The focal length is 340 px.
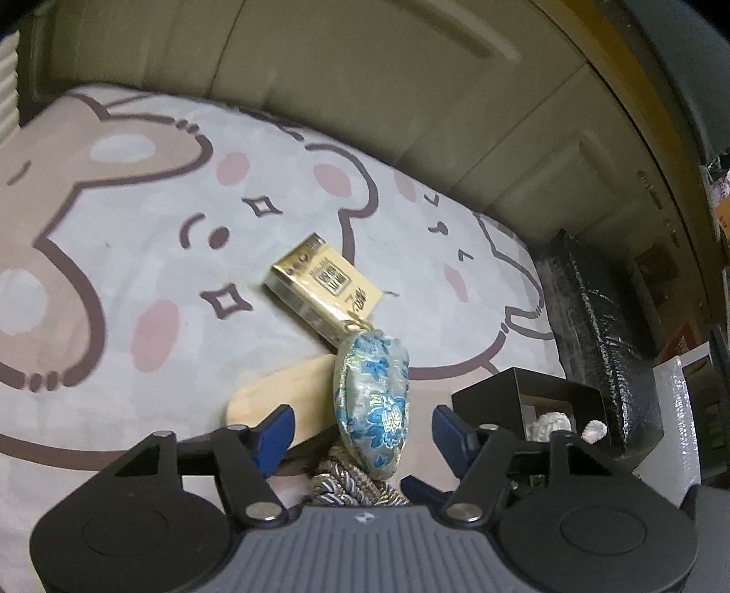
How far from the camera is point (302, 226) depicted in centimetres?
28.6

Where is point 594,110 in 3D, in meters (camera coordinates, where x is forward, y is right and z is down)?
(0.296, 0.303, -0.291)

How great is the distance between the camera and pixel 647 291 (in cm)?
45.2

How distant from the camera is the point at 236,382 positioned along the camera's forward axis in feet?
0.667

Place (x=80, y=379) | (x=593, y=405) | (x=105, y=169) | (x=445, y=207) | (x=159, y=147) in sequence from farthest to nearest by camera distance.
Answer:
(x=445, y=207) > (x=593, y=405) > (x=159, y=147) > (x=105, y=169) > (x=80, y=379)

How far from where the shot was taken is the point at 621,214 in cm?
45.2

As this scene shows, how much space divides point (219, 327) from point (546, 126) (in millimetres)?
446

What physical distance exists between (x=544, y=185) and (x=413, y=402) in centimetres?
39.7

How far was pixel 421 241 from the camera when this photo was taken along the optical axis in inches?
14.48

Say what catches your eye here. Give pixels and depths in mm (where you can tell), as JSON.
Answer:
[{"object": "blue-flowered brocade pouch", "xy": [372, 402], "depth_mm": 170}, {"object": "gold packet", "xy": [326, 285], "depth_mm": 239}, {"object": "pale wooden block", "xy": [283, 397]}, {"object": "beige padded headboard", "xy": [320, 82], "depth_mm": 307}, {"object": "cartoon-printed bedsheet", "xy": [137, 219], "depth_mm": 208}]

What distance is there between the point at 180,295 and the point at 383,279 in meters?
0.178

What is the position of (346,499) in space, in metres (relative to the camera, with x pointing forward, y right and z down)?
(0.167, -0.009, 0.090)

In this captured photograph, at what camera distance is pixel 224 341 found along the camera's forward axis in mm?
210

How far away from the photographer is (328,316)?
0.233 m

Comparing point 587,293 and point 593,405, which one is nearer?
point 593,405

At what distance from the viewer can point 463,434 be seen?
4.23 inches

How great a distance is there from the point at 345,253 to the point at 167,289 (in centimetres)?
15.7

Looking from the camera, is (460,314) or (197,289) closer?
(197,289)
